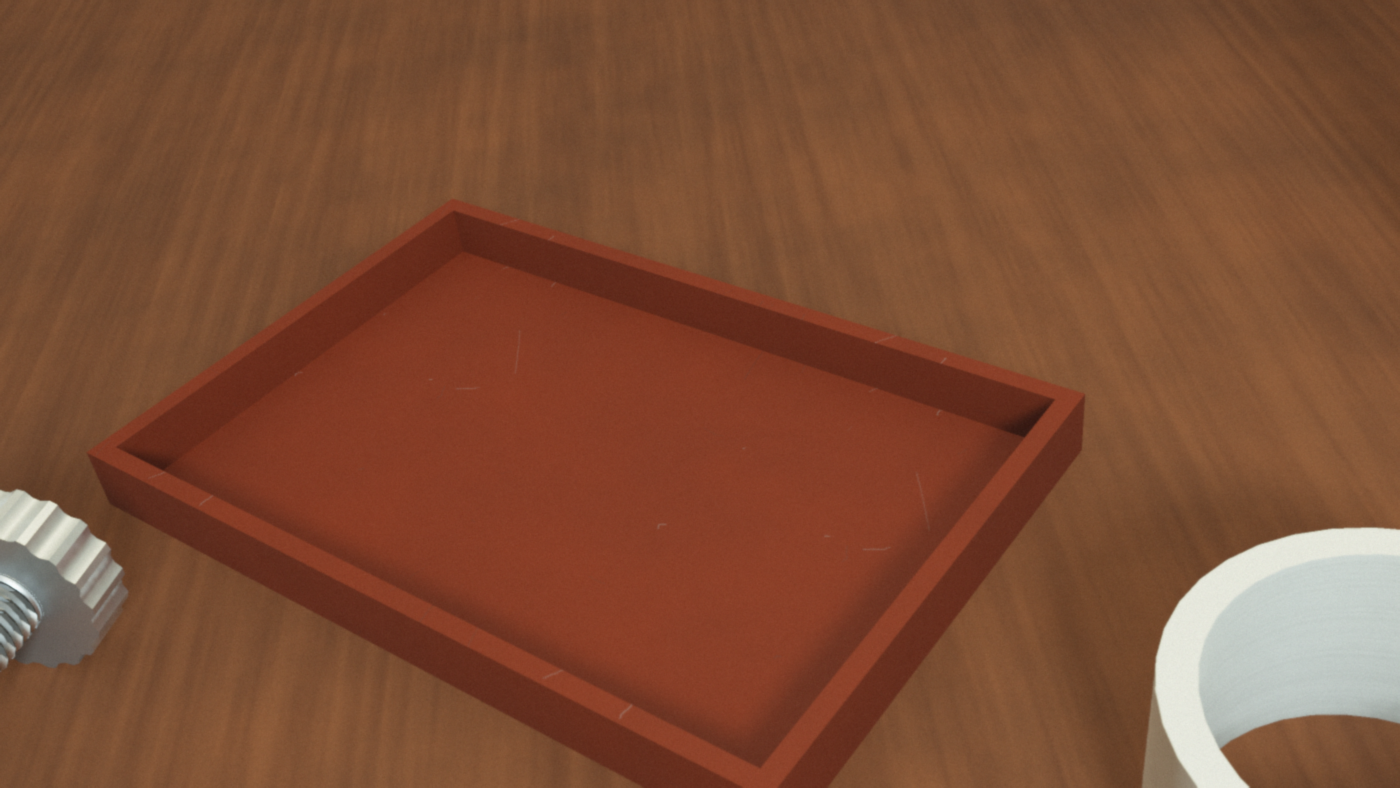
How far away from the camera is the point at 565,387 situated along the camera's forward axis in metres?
0.45

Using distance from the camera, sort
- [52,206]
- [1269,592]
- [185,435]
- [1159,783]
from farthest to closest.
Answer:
[52,206] → [185,435] → [1269,592] → [1159,783]

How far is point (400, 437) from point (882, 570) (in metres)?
0.15

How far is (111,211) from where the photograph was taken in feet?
1.88

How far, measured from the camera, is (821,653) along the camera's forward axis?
0.36 meters

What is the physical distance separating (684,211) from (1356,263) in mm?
214

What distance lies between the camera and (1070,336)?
0.45 metres

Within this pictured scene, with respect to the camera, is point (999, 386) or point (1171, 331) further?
point (1171, 331)

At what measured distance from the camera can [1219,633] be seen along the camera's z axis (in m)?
0.30

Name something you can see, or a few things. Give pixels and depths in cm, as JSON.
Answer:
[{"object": "tray", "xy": [607, 492], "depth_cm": 41.2}]

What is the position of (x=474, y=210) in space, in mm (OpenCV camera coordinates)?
(-74, -60, 506)

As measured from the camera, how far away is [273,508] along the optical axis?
1.382 ft

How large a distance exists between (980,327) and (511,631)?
17.2 centimetres

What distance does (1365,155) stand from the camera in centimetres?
51.1

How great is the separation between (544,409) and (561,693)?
0.12m

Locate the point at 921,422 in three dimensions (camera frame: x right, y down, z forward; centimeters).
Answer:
(6.1, 0.8, 42.1)

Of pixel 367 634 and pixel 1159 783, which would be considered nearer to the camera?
pixel 1159 783

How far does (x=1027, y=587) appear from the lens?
0.37 metres
